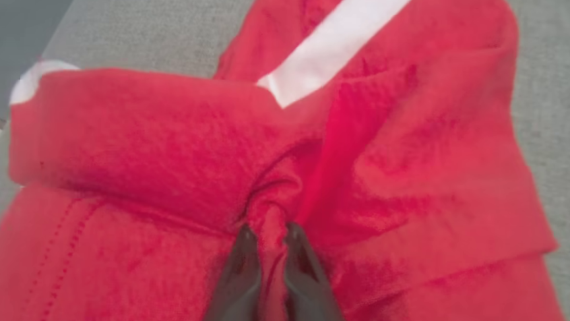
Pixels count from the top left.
- nearest pick (the spot at pixel <40, 6>, the spot at pixel <209, 21>): spot at pixel <209, 21>
- the spot at pixel <71, 40> distance from lens (mm): 166
- real distance the spot at pixel <203, 4> to the spot at pixel <71, 40> (mm): 67
- the spot at pixel <153, 23> distance from lens (mm): 165
- dist the spot at pixel <200, 13> to the spot at pixel <209, 21> (mm): 7
- camera-to-spot at pixel <203, 4> distance (mm): 169
- measured depth of the spot at pixel <203, 27> (mm): 162
